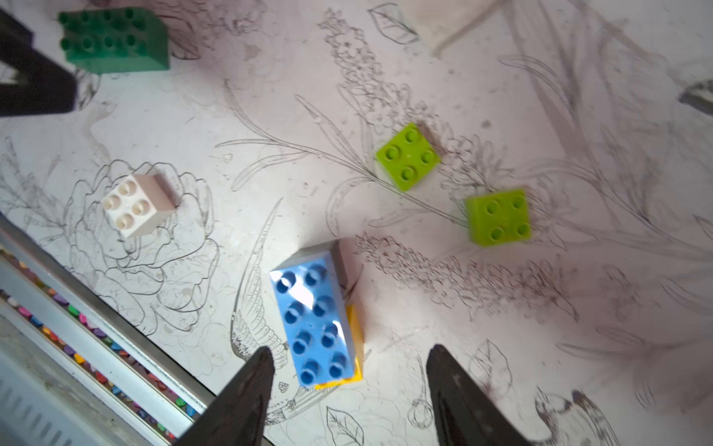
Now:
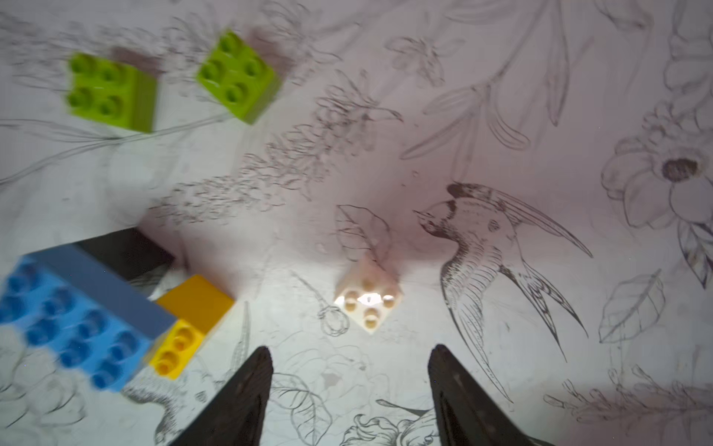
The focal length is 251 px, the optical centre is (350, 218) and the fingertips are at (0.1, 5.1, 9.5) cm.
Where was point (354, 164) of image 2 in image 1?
[521, 322]
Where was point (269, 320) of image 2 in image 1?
[375, 375]
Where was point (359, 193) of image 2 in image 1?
[509, 344]
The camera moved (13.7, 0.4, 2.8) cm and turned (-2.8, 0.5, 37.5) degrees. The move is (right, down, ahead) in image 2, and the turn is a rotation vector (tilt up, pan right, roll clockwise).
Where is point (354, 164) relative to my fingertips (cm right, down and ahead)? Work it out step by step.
Match in image 1: (521, 322)
Lens distortion: small
Corrected for the turn = (521, 322) rotated by (2.8, -0.5, -37.5) degrees = (540, 186)
Parallax in x = 540 - 354 = 186 px
Pixels from centre = 540 - 350 = 190 px
Depth = (focal length * move right - pixels from centre * move ahead) / parallax = (251 * 13.7 - 190 * 2.8) / 186 = (3438.7 - 532) / 186 = 2906.7 / 186 = 15.6 cm
Right of the camera ≈ 0.2 cm
Down from the camera ≈ -3.1 cm
From the fingertips = (right, down, depth) - fingertips = (0.2, -3.1, 15.6) - (0.1, 5.1, 9.5) = (0.1, -8.2, 6.1) cm
Between the fingers? no
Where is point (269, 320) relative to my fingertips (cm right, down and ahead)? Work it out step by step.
Match in image 1: (375, 375)
Lens distortion: small
Corrected for the turn = (375, 375) rotated by (2.8, -0.5, -37.5) degrees = (456, 314)
Parallax in x = 456 - 269 = 187 px
Pixels from centre = 456 - 350 = 106 px
Depth = (focal length * move right - pixels from centre * move ahead) / parallax = (251 * 13.7 - 106 * 2.8) / 187 = (3438.7 - 296.8) / 187 = 3141.9 / 187 = 16.8 cm
Right of the camera ≈ -5.5 cm
Down from the camera ≈ 6.4 cm
From the fingertips = (right, down, depth) - fingertips = (-5.5, 6.4, 16.8) - (0.1, 5.1, 9.5) = (-5.6, 1.3, 7.3) cm
Between the fingers? no
